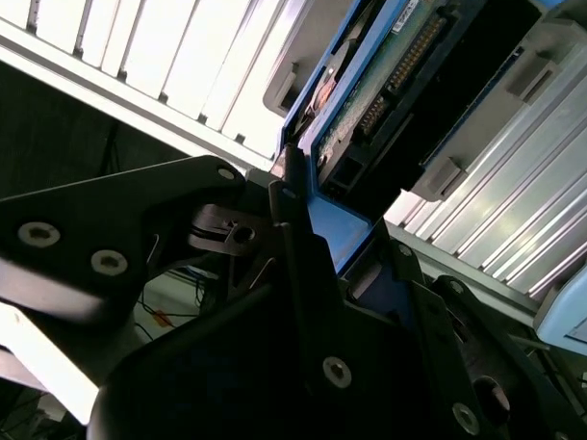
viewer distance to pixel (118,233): 7.6 cm.
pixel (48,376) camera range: 6.9 cm.
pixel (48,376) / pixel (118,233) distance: 2.8 cm.
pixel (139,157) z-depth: 124.6 cm.
